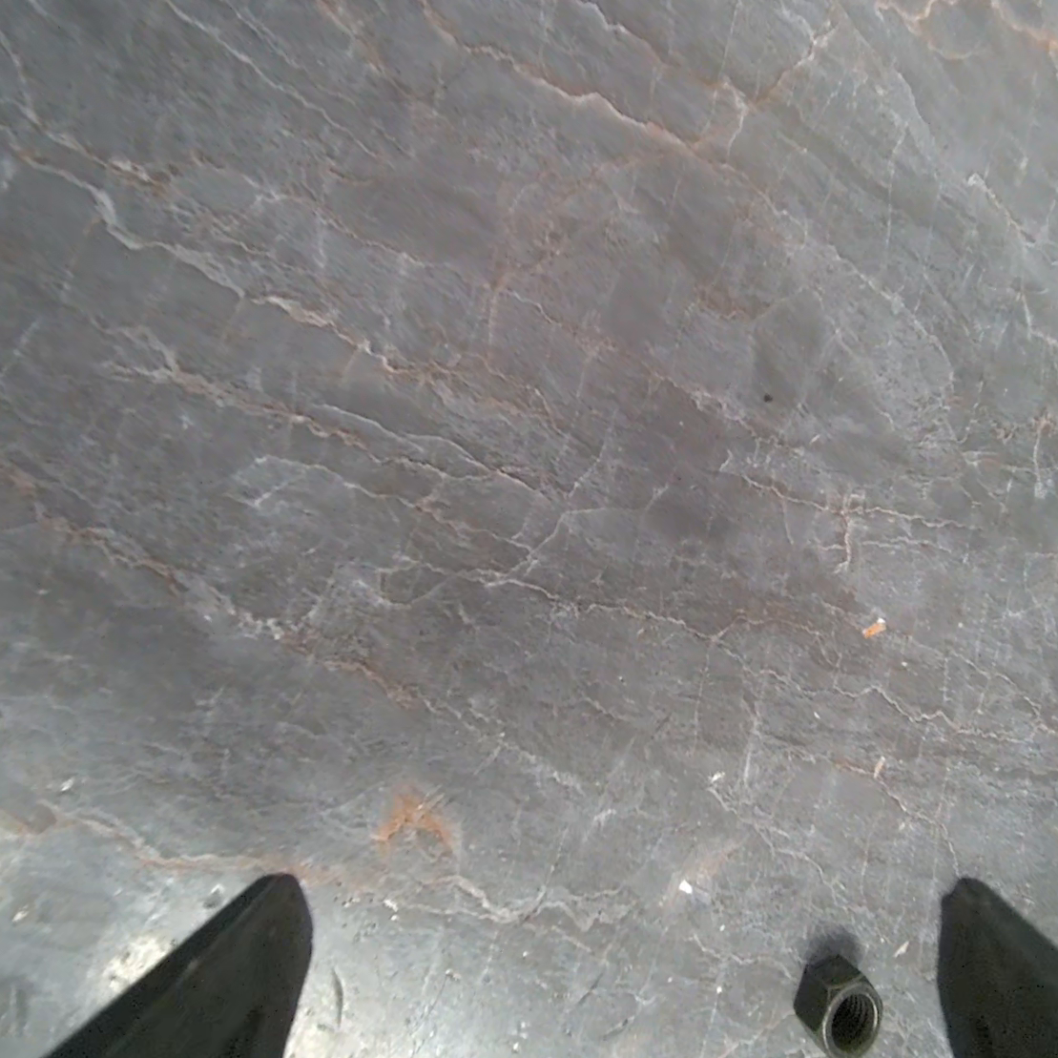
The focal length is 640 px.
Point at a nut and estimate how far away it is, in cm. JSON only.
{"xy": [835, 999], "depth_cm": 17.4}
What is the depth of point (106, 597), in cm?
12.7
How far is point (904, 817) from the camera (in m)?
0.198
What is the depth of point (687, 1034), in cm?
17.0
